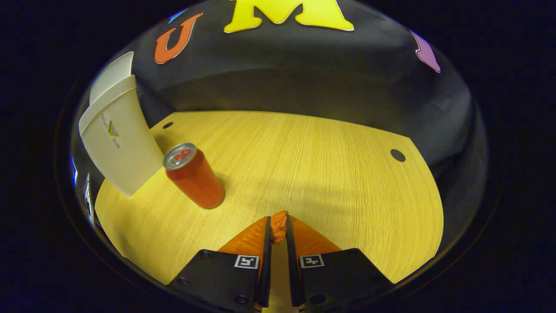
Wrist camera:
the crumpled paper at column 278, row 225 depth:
12.3 cm
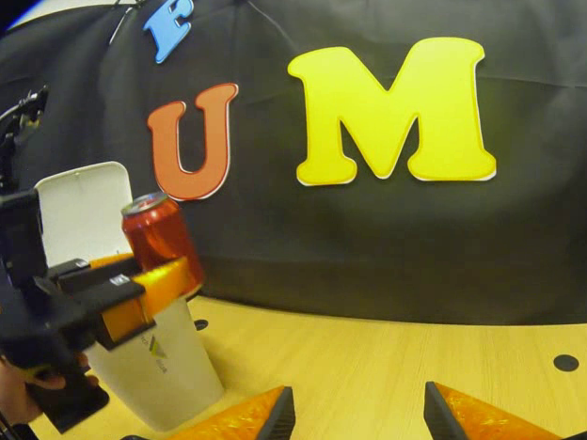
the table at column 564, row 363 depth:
31.1 cm
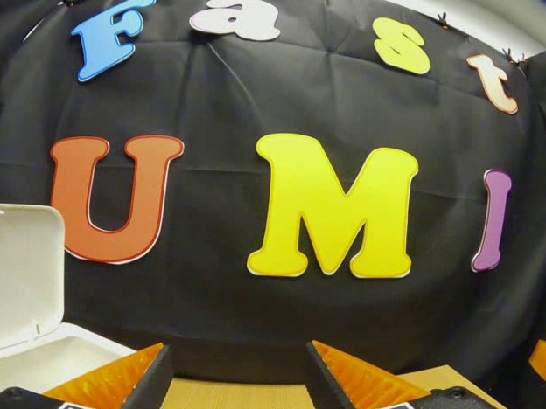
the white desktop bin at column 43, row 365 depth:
20.4 cm
